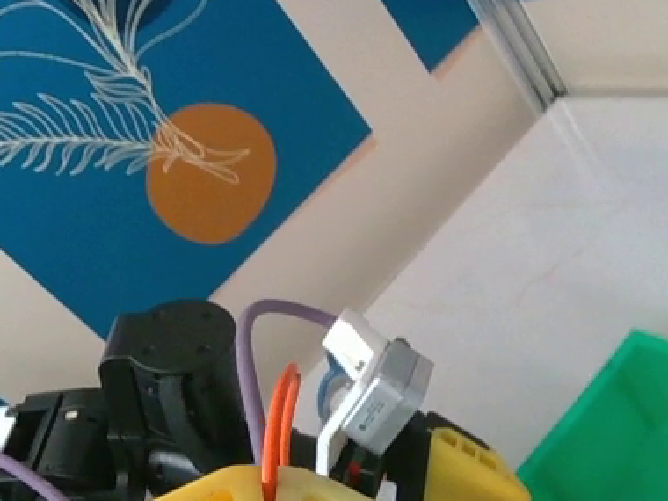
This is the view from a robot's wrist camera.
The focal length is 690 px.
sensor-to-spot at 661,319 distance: 60 cm
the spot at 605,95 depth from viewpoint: 88 cm
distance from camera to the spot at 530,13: 91 cm
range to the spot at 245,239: 83 cm
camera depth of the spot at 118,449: 35 cm
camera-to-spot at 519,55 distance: 94 cm
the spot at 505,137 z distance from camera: 99 cm
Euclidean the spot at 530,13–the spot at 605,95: 14 cm
